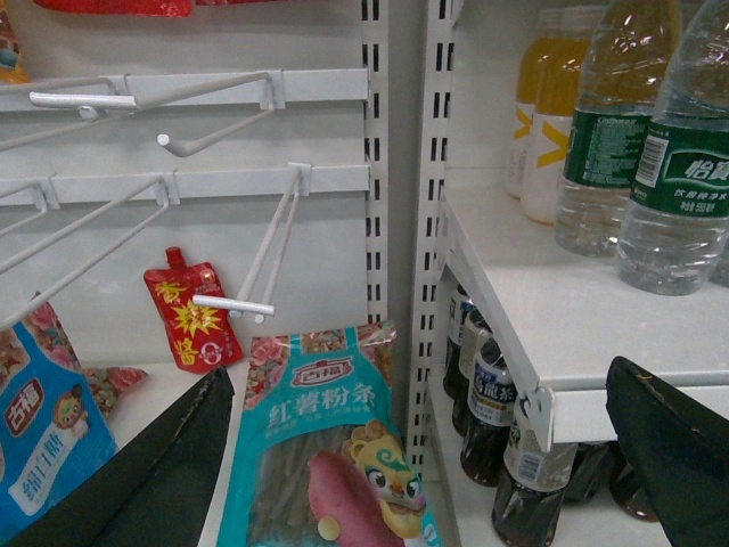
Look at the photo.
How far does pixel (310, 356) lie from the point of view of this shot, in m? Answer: Estimated at 0.599 meters.
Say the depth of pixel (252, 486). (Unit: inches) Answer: It's about 17.4 inches away.
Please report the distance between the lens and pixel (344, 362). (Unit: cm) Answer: About 57.1 centimeters from the camera.
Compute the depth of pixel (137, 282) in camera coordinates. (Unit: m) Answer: It's roughly 0.578 meters from the lens.
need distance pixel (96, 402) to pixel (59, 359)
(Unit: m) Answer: Around 0.080 meters, point to point.
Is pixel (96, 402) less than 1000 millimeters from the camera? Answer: yes
